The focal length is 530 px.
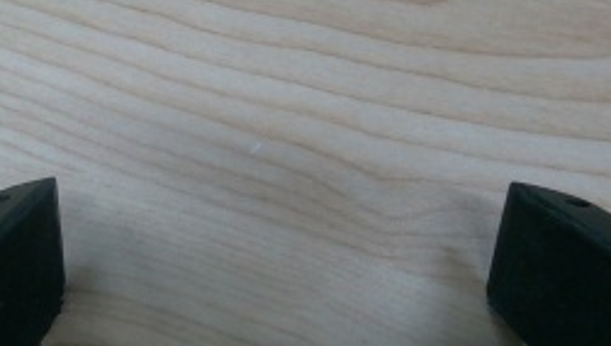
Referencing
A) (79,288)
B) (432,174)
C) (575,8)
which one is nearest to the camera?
(79,288)

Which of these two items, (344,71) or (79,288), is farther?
(344,71)

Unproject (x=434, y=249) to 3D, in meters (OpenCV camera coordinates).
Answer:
(0.025, 0.015, 0.111)

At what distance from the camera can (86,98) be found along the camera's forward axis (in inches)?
4.60

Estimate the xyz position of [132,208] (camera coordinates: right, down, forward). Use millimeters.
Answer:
(-36, 7, 106)

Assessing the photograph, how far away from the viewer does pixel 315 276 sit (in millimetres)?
104

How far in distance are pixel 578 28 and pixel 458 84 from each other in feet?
0.12

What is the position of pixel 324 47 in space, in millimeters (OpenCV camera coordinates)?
(4, -31, 133)

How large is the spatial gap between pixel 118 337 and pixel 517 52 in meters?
0.11

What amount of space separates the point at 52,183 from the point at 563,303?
79 millimetres

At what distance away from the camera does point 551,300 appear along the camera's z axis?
82mm

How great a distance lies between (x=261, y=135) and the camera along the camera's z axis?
0.12 meters

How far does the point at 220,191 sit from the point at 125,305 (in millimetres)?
30

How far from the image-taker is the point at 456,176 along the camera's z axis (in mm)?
120

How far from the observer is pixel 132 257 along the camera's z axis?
10.1cm

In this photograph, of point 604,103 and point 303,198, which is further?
point 604,103

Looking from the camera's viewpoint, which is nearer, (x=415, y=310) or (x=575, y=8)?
(x=415, y=310)

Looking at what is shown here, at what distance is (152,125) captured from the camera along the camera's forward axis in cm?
11.6

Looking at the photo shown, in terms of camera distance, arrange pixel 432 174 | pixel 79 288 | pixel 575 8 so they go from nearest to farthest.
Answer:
pixel 79 288
pixel 432 174
pixel 575 8

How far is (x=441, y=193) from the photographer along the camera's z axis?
11.7cm

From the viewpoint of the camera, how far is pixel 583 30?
14.5cm

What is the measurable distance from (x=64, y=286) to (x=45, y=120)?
40 mm
